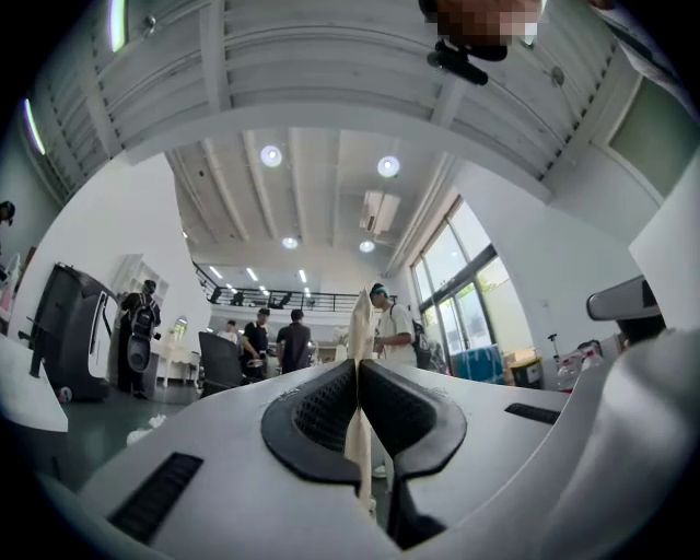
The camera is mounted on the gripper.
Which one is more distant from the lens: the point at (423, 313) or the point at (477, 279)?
The point at (423, 313).
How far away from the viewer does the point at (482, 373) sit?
1.52 metres.
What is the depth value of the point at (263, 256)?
5.96 metres.
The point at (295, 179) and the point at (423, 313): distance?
5.57 metres.
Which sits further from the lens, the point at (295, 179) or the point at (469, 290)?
The point at (295, 179).
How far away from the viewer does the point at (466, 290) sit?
3.29 metres.
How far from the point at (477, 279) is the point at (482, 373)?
2.11 metres.
